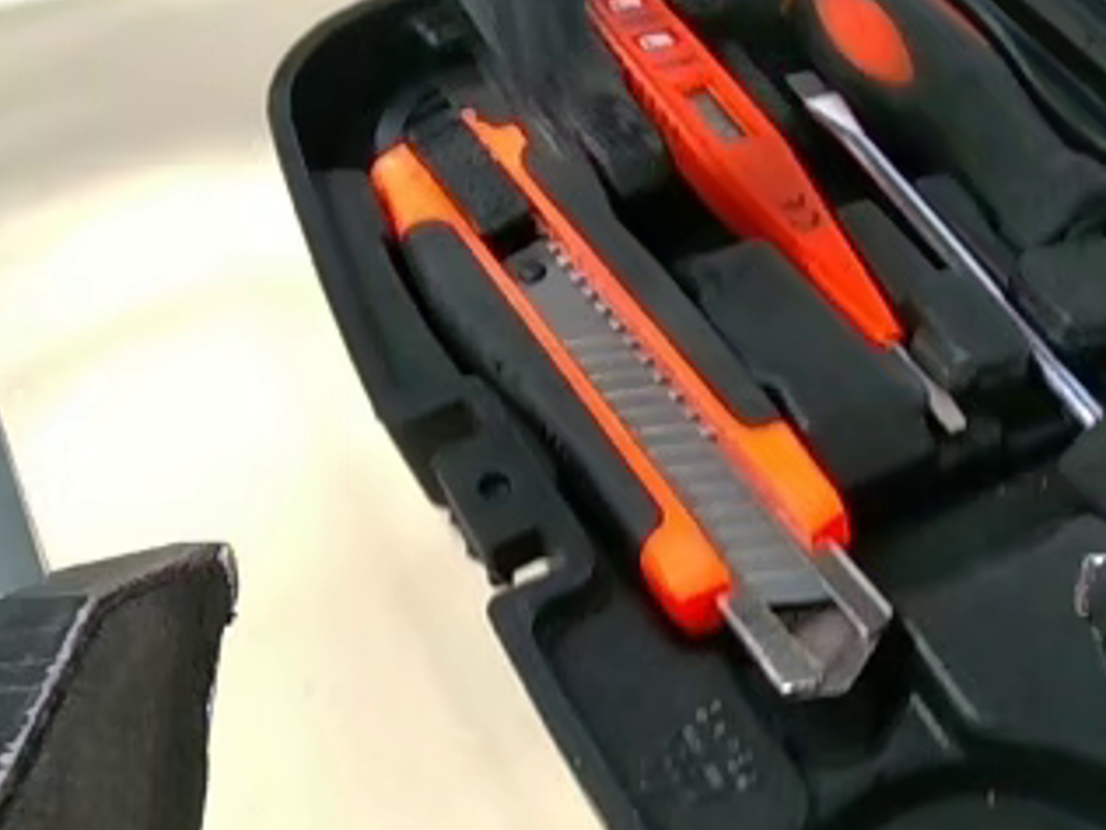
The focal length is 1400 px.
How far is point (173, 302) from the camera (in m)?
0.262
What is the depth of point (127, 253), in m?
0.271
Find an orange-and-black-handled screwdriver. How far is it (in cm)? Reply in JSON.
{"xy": [908, 57], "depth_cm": 25.3}
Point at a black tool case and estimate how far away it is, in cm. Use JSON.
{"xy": [960, 800], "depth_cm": 18.2}
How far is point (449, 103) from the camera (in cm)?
26.4
